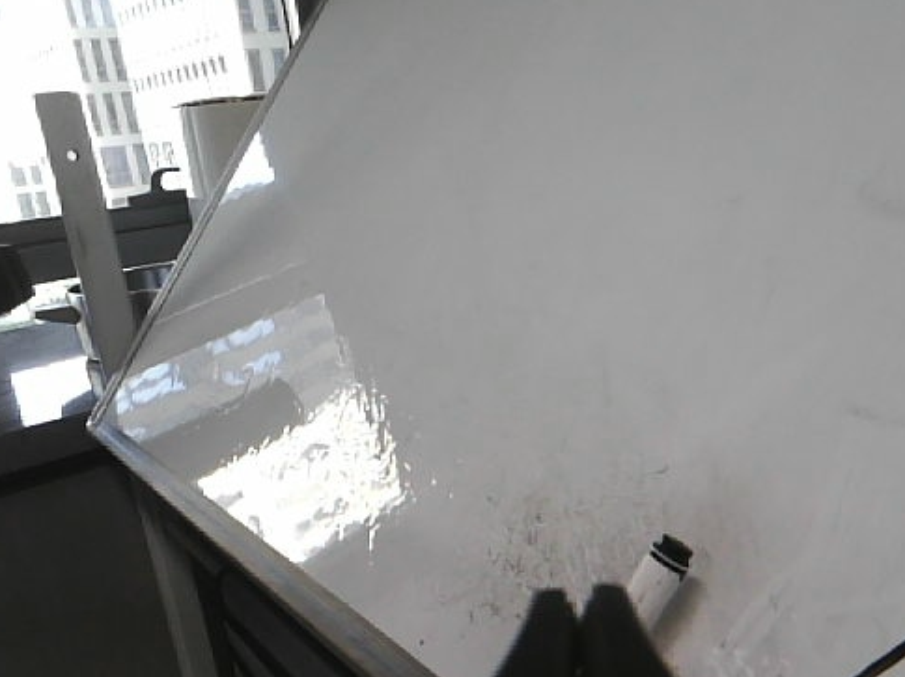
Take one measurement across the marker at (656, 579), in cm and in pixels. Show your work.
True size: about 1.9 cm
Edges: (636, 566), (677, 592)
Size in the image = sqrt((677 - 636)^2 + (592 - 566)^2) = 49 px
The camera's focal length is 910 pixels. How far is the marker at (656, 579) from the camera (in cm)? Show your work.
Distance = focal length * true size / size in the image = 910 * 1.9 / 49 = 35.3 cm
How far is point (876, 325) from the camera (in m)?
0.330
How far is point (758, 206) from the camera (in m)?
0.393
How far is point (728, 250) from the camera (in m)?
0.395
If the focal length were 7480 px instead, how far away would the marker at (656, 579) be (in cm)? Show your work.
Distance = focal length * true size / size in the image = 7480 * 1.9 / 49 = 290.0 cm
